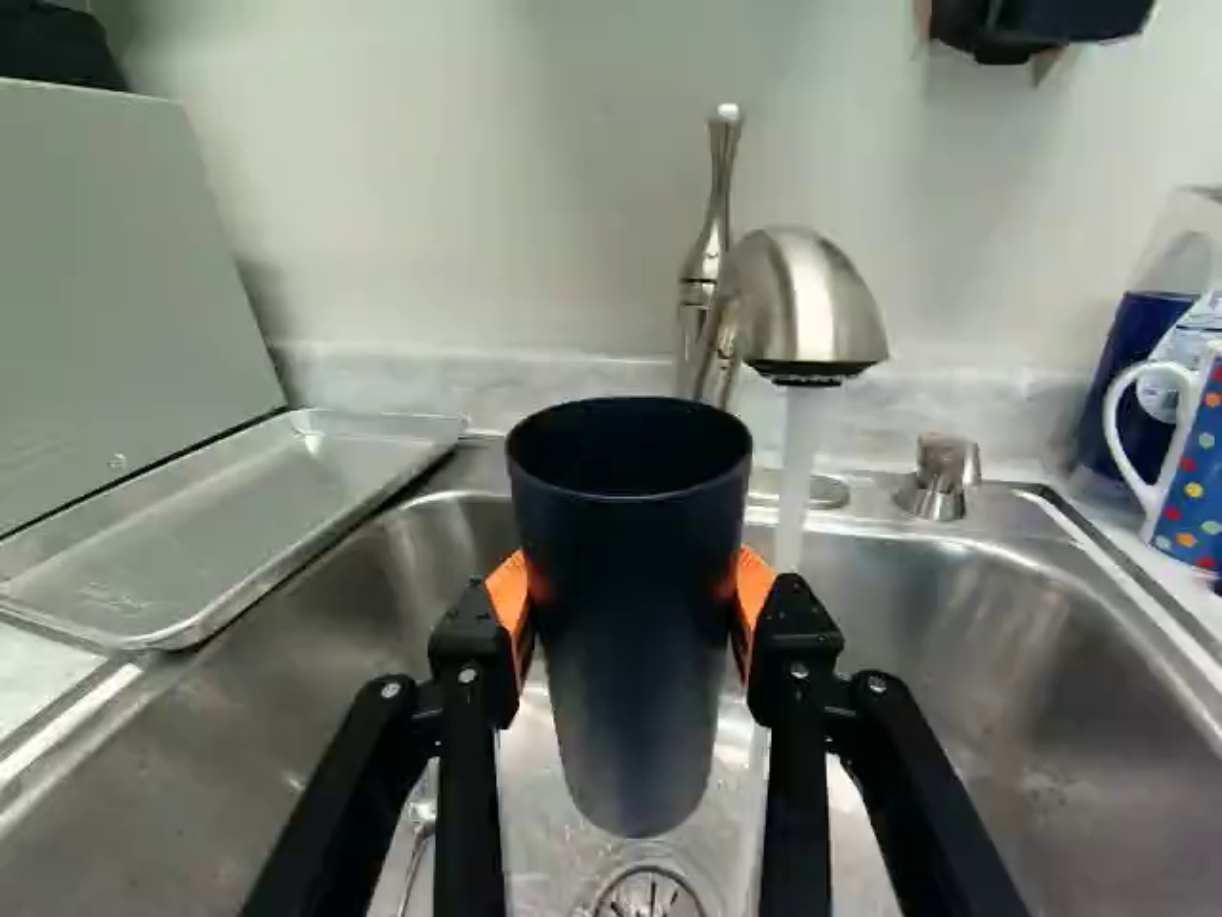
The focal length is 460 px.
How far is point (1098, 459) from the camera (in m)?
0.371
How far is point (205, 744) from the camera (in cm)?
26.1
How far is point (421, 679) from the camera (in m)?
0.438
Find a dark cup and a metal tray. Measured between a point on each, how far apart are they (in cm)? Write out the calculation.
Dark cup: pixel (613, 457), depth ~ 17.8 cm
Metal tray: pixel (149, 564), depth ~ 32.9 cm
Gap across the image ~ 35.5 cm
Depth gap = 32.9 - 17.8 = 15.1 cm
Total distance = sqrt(gap across the image**2 + depth gap**2) = sqrt(35.5**2 + 15.1**2) = 38.6 cm
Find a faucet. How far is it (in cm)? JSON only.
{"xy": [795, 316], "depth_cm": 15.9}
